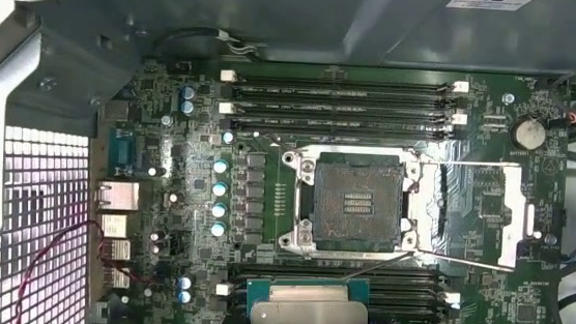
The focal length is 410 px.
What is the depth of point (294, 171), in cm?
27.5
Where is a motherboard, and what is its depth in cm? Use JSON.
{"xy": [251, 171], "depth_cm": 26.9}
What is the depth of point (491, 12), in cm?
17.7
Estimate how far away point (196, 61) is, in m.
0.27
